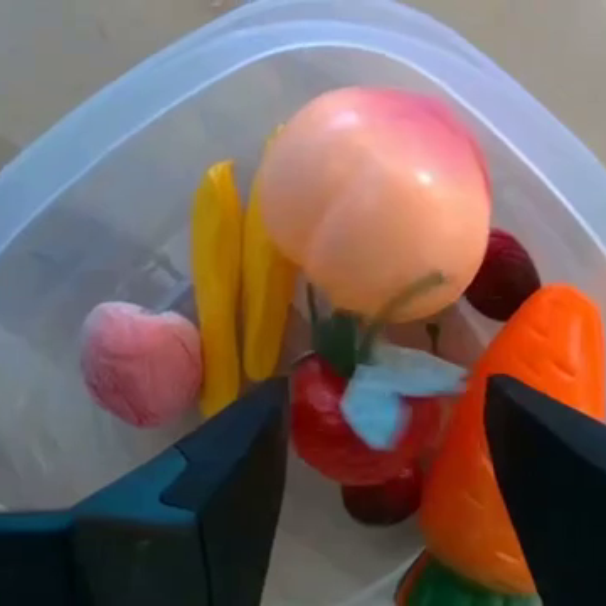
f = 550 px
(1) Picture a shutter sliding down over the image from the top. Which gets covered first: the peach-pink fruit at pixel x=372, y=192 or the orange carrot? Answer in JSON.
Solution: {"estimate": "the peach-pink fruit"}
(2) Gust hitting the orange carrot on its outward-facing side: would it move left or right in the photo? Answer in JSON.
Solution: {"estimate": "left"}
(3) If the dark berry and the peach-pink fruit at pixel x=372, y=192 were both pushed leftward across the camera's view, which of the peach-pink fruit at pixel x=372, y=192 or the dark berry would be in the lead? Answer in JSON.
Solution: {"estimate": "the peach-pink fruit"}
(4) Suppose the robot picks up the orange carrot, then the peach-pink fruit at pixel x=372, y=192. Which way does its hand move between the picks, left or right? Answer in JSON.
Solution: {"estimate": "left"}
